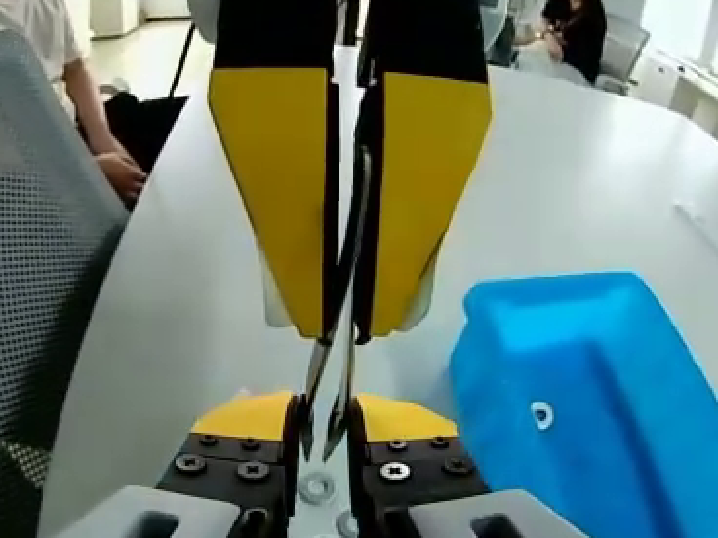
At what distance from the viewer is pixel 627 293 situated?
202 millimetres

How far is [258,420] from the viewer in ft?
0.295

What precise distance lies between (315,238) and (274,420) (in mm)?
49

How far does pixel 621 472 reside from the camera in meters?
0.164

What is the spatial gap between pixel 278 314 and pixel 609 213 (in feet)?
1.281

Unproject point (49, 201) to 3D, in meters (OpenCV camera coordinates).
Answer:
(-0.187, -0.034, 0.198)

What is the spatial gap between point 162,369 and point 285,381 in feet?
0.198

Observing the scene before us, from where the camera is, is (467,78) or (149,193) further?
(149,193)

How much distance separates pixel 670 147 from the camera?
56.6cm

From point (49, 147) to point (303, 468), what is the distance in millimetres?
231

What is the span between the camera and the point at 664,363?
17.5 centimetres

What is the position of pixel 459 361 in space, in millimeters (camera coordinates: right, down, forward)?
(49, 46, 193)

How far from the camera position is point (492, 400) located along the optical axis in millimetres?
161

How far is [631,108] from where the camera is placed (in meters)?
0.706

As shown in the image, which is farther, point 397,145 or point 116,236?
point 116,236

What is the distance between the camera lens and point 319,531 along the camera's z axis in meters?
0.141

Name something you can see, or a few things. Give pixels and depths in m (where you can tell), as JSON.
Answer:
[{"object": "bench", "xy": [170, 320], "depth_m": 0.203}, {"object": "tweezers", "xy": [348, 365]}]

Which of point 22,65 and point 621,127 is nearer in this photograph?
point 22,65
